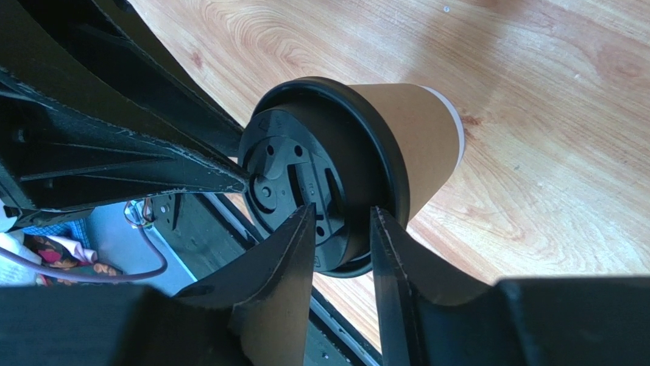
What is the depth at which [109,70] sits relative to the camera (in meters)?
0.146

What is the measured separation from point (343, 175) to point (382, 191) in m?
0.018

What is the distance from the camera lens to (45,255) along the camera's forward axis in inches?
31.16

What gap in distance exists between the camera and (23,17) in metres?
0.103

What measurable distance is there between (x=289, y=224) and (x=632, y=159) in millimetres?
154

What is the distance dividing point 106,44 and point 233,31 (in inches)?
7.83

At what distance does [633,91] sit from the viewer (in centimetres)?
15.6

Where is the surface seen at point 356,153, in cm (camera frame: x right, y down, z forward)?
(1.2, -1.1, 14.4)

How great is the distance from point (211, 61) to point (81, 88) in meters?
0.252

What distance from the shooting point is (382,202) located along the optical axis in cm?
14.8

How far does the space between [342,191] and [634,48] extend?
0.134 m

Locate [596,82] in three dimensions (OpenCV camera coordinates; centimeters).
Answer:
(12.0, -4.4, 16.4)

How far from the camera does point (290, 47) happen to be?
0.928 feet

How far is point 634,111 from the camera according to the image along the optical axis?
15.8 centimetres

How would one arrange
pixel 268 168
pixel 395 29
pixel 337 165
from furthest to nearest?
pixel 395 29, pixel 268 168, pixel 337 165

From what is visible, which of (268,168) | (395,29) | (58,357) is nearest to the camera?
(58,357)

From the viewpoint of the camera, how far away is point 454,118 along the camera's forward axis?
20.9 cm

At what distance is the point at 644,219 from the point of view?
0.168m

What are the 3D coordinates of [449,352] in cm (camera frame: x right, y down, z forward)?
(1.6, 2.2, 5.0)

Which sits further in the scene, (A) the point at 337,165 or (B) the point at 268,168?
(B) the point at 268,168

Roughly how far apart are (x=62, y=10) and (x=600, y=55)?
0.206m

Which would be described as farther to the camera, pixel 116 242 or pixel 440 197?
pixel 116 242

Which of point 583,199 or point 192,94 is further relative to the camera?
point 583,199
